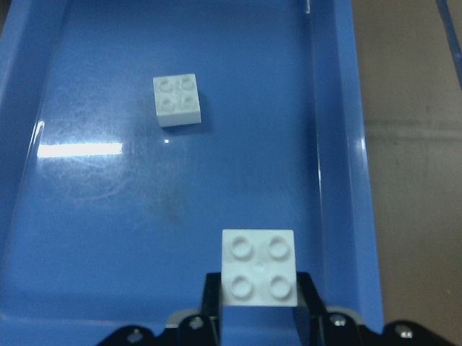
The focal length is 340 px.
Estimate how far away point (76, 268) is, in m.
0.22
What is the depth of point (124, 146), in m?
0.25
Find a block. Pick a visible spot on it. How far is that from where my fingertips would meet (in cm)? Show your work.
Where the fingertips would meet: pixel (257, 293), depth ≈ 16.0 cm
Block: pixel (258, 274), depth ≈ 14.1 cm
Forward = object depth - fingertip depth = 14.1 - 16.0 = -1.9 cm
Right of the fingertips ≈ -0.1 cm
Down from the fingertips ≈ -1.5 cm
Distance = √(forward² + right² + down²) = √((-1.9)² + (-0.1)² + (-1.5)²) = 2.4 cm
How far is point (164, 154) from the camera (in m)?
0.25
